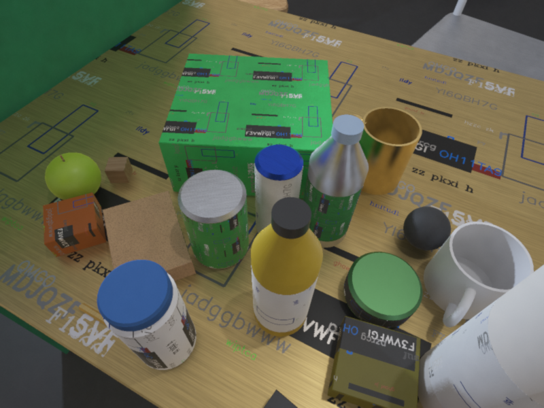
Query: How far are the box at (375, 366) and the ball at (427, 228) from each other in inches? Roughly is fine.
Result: 7
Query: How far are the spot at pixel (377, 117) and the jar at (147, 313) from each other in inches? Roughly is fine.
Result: 16
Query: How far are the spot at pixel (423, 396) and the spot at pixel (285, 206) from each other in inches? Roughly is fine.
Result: 10
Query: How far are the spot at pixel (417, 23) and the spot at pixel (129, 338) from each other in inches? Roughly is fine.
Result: 99
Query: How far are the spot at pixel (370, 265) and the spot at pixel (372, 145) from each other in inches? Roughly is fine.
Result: 6
